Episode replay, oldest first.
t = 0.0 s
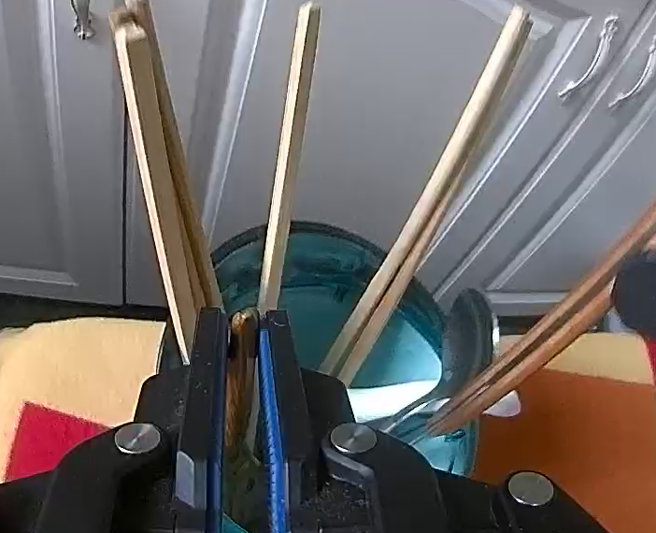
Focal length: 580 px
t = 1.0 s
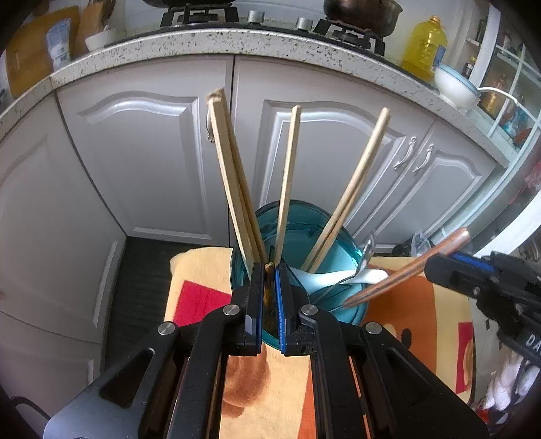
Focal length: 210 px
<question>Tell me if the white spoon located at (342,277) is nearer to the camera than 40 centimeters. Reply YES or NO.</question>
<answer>YES</answer>
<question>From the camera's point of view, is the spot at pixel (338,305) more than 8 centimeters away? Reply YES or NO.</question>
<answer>YES</answer>
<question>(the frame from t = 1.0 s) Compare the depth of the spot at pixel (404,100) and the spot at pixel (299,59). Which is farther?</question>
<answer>the spot at pixel (404,100)</answer>
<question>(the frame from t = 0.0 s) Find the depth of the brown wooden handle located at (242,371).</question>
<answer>12.2 centimeters</answer>
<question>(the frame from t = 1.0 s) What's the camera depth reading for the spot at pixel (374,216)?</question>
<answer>63.3 centimeters</answer>
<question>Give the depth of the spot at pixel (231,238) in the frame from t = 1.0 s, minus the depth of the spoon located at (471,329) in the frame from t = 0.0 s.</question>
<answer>55.0 centimeters</answer>
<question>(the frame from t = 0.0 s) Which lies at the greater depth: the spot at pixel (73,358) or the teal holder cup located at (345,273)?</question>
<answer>the spot at pixel (73,358)</answer>
